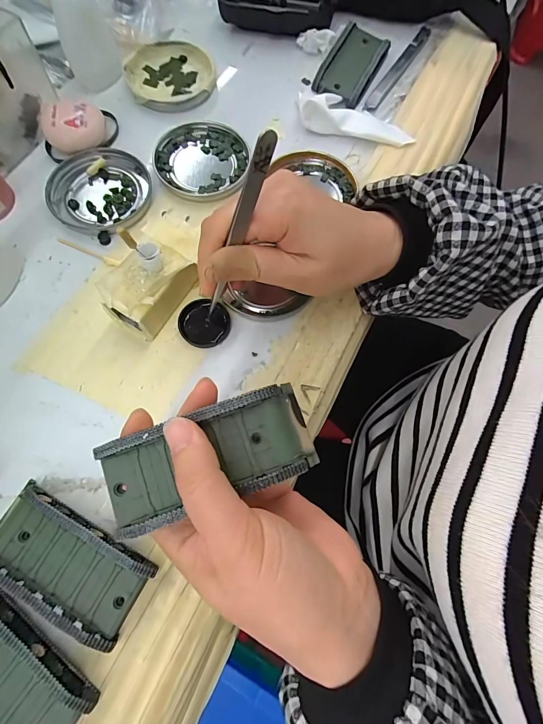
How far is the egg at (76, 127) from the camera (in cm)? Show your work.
Edges: (40, 127), (105, 127)
True size ~ 5.4 cm
Apparent size = 105 - 40 = 65 px
Focal length ~ 350 px
Depth = focal length * true size / apparent size = 350 * 5.4 / 65 = 29.1 cm
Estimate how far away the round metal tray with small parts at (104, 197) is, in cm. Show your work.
Edges: (44, 192), (151, 192)
True size ~ 8.6 cm
Apparent size = 151 - 44 = 107 px
Depth = focal length * true size / apparent size = 350 * 8.6 / 107 = 28.1 cm
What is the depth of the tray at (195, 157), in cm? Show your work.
Edges: (152, 160), (250, 160)
True size ~ 8.3 cm
Apparent size = 250 - 152 = 98 px
Depth = focal length * true size / apparent size = 350 * 8.3 / 98 = 29.6 cm
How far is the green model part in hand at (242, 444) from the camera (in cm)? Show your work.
Edges: (108, 494), (305, 424)
True size ~ 9.7 cm
Apparent size = sqrt((305 - 108)**2 + (494 - 424)**2) = 209 px
Depth = focal length * true size / apparent size = 350 * 9.7 / 209 = 16.2 cm
